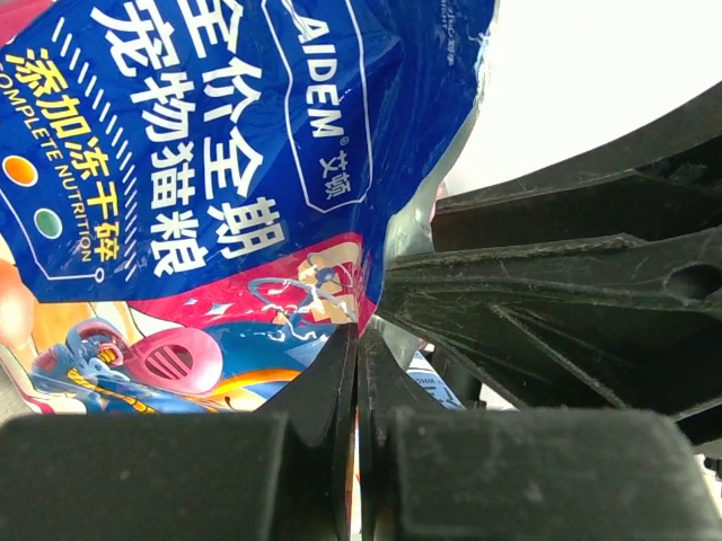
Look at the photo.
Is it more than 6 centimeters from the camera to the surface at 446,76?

Yep.

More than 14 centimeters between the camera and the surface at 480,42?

Nope.

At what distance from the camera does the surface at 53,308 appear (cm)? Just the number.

18.4

